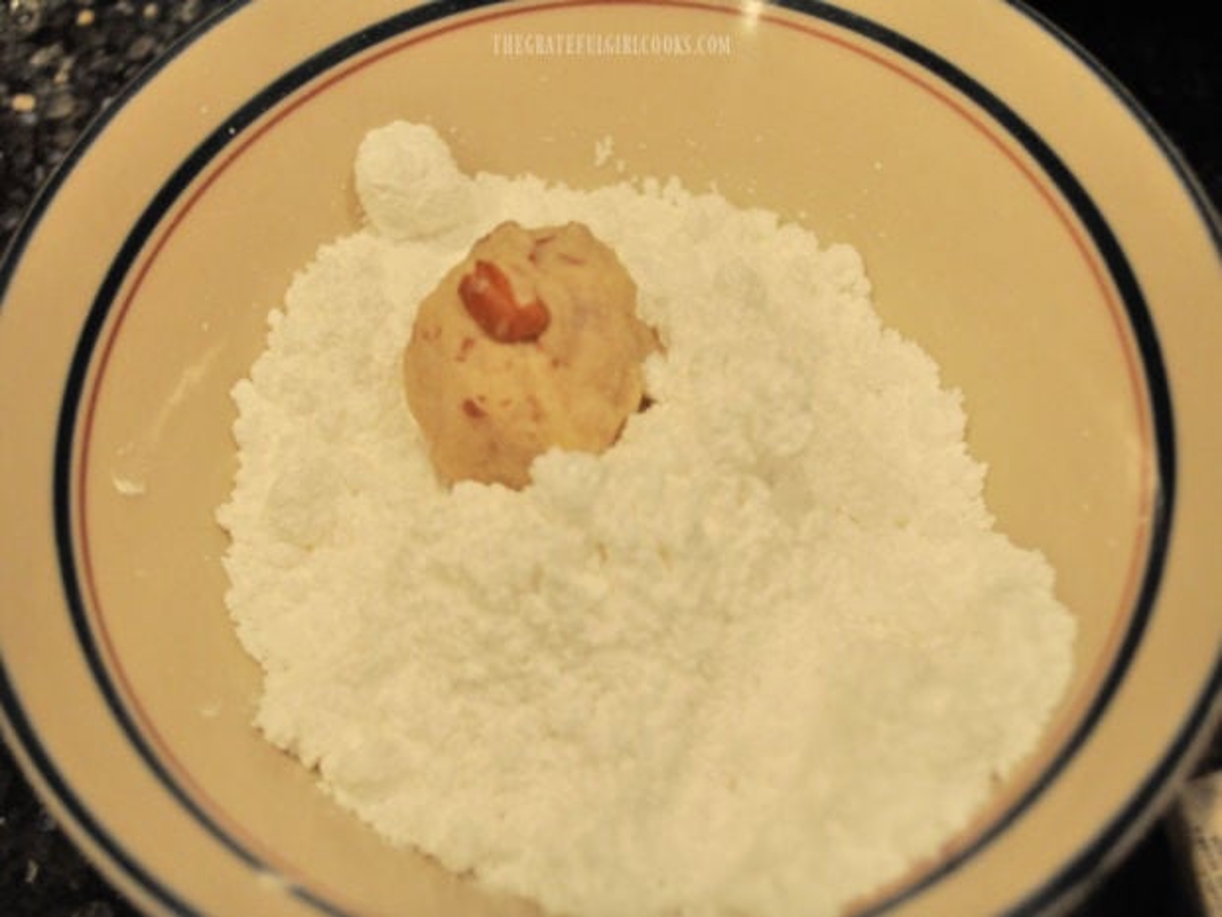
<question>Determine the physical width of the snowball cookie.
1. 2.3 inches
2. 0.7 inches
3. 1.3 inches</question>
<answer>3.</answer>
<question>Let me know the depth of the snowball cookie.
1. 17.4 inches
2. 33.8 inches
3. 9.0 inches</question>
<answer>3.</answer>
